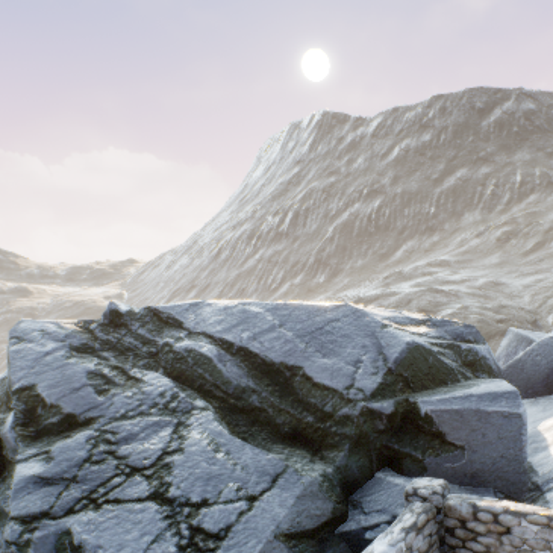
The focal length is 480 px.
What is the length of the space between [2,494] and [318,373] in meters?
8.09

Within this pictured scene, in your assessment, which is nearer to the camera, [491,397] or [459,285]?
[491,397]

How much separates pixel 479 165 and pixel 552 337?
234ft

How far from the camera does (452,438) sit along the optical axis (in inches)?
395

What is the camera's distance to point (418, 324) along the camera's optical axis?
14.6 m

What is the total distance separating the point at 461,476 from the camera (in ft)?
32.4

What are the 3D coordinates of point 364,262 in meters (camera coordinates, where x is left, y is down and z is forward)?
(-13.92, -1.73, 75.40)

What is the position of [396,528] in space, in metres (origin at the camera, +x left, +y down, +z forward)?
(-1.97, 4.18, 7.30)

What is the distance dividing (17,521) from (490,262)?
5251cm

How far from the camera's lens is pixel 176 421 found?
1114 cm

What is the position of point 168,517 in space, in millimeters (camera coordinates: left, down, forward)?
(1973, 4478, 8744)

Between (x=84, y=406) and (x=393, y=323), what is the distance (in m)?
8.36

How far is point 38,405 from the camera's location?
1273 centimetres

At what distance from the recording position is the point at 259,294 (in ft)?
268

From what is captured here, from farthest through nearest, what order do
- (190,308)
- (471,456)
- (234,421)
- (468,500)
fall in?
(190,308), (234,421), (471,456), (468,500)

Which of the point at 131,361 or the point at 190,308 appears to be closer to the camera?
the point at 131,361

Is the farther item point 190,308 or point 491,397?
point 190,308

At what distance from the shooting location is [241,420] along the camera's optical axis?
11.7m

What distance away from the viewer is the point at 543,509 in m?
6.99

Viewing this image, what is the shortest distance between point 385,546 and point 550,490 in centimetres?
476

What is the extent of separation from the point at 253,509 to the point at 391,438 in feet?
12.5

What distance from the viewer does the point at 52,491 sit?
9897 mm

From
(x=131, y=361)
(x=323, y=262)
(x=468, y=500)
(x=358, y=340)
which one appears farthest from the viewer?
(x=323, y=262)
